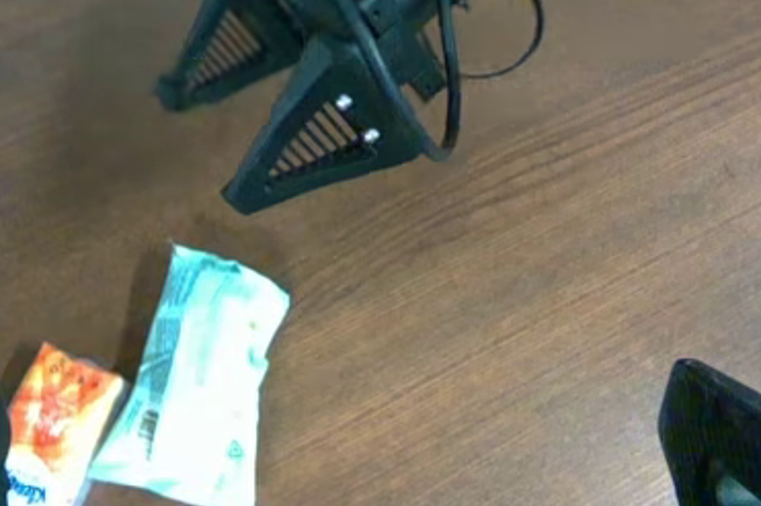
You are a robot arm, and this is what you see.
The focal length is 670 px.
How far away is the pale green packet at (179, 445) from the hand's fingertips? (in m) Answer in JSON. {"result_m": 0.256}
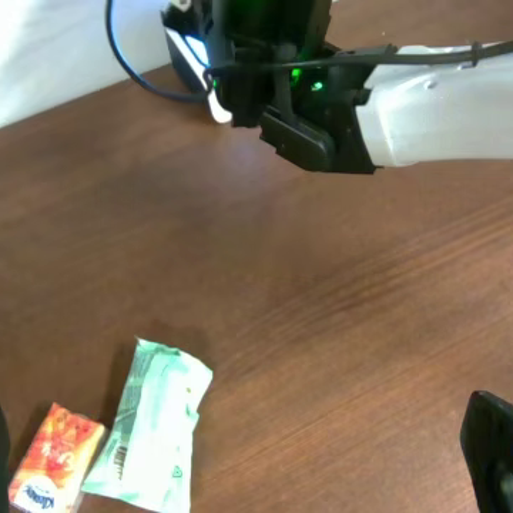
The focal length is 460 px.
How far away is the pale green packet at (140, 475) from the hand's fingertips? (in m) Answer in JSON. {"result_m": 0.283}
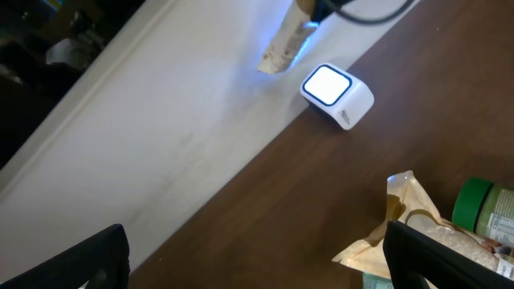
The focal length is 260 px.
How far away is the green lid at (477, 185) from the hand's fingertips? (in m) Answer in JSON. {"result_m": 0.335}
